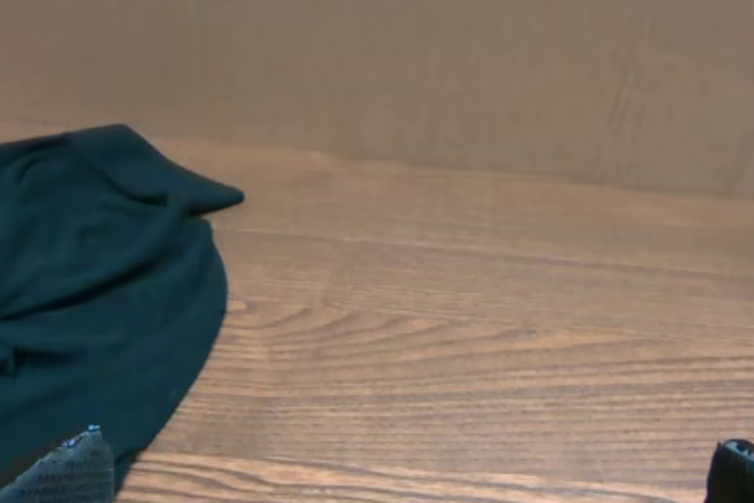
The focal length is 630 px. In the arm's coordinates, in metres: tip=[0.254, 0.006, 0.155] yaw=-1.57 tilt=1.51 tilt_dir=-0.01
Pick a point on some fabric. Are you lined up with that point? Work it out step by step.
Fabric: pixel (12, 290)
Where the gripper would land if it went straight down: below the image
Offset right in the image ≈ -0.213 m
Offset up in the image ≈ 0.226 m
Image right, in the arm's axes = (cos(yaw), sin(yaw)) = (cos(-1.57), sin(-1.57)) = (0.001, -1.000)
Image up, in the arm's axes = (-sin(yaw), cos(yaw)) = (1.000, 0.001)
Move = offset right × image right + offset up × image up = -0.213 × (0.001, -1.000) + 0.226 × (1.000, 0.001) = (0.226, 0.213) m
Goal = tip + move = (0.254, 0.006) + (0.226, 0.213) = (0.480, 0.219) m
Length of the move = √(0.226² + 0.213²) = 0.311 m
Lined up (within 0.02 m)? 0.311 ≥ 0.02, so no
